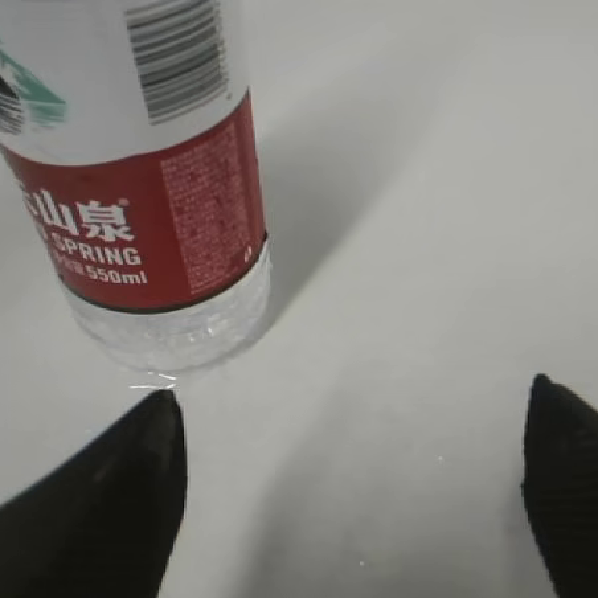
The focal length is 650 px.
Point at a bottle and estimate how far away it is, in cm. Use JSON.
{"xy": [114, 99], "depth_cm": 13.5}
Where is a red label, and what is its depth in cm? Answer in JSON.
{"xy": [158, 230], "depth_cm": 16.1}
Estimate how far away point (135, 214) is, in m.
0.155
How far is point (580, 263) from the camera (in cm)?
24.2
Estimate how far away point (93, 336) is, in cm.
19.7
